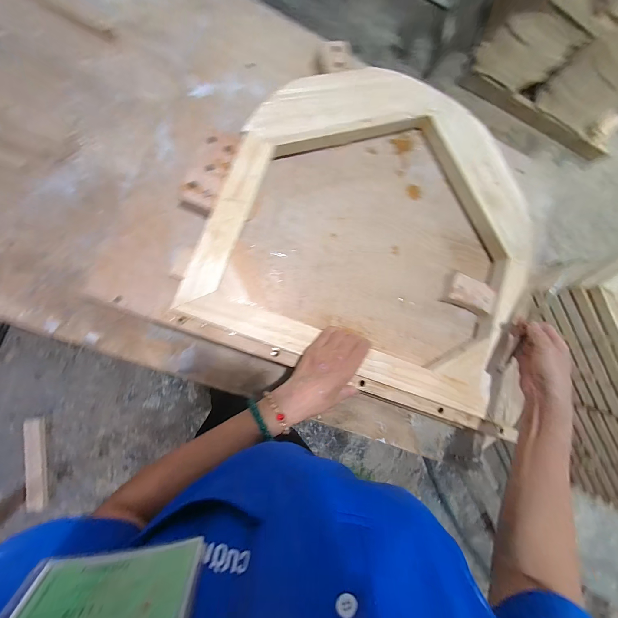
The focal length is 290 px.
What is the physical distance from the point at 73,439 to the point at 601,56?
2628 mm

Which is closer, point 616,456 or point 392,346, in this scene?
point 392,346

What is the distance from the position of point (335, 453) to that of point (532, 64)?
1964mm

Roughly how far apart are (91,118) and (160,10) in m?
0.210

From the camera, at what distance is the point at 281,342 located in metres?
0.399

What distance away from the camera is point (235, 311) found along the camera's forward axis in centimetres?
38.9

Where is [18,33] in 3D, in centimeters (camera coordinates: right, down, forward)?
(-41.1, -39.0, 40.8)

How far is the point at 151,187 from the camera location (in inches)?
16.32

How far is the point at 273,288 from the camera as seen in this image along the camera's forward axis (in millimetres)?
439

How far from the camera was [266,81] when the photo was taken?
457 mm

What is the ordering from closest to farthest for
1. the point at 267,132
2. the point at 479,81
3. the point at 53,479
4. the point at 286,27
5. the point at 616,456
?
the point at 267,132 → the point at 286,27 → the point at 53,479 → the point at 616,456 → the point at 479,81

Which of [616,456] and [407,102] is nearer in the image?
[407,102]

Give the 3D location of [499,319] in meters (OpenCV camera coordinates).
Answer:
(0.316, 0.017, 0.478)

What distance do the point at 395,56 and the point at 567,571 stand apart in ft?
6.369

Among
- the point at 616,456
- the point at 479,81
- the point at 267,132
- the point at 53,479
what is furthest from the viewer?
the point at 479,81

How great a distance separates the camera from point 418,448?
0.494 metres

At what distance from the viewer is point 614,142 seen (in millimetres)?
1522

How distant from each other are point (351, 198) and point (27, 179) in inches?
18.32

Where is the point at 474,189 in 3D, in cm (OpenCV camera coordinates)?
(28.1, -20.3, 48.7)

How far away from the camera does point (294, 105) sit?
42.9cm

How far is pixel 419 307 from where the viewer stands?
1.605 ft

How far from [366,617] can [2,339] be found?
4.409ft

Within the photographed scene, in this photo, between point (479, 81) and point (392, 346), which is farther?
point (479, 81)
